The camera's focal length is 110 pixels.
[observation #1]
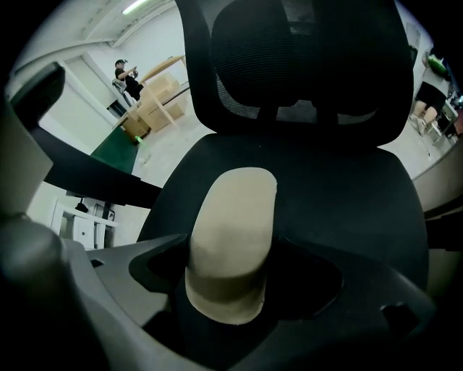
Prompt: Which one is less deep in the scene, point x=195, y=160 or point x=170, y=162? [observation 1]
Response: point x=195, y=160

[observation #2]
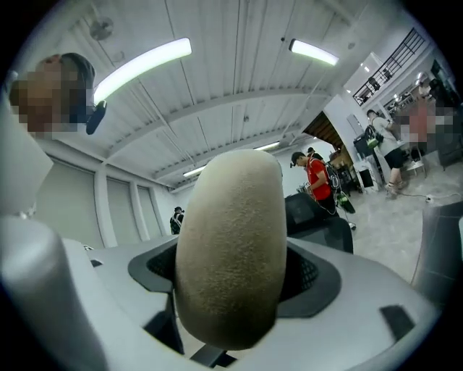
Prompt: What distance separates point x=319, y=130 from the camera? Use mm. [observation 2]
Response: 3494

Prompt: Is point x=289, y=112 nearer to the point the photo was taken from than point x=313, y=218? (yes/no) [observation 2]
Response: no

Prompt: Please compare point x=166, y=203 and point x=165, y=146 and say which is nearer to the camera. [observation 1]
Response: point x=166, y=203

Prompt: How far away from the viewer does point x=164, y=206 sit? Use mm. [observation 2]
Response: 3477

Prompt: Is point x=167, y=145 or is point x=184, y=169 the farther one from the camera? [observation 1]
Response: point x=167, y=145

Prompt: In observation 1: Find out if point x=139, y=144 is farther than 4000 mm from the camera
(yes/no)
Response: no

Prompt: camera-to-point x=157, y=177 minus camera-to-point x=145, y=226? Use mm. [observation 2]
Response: 928

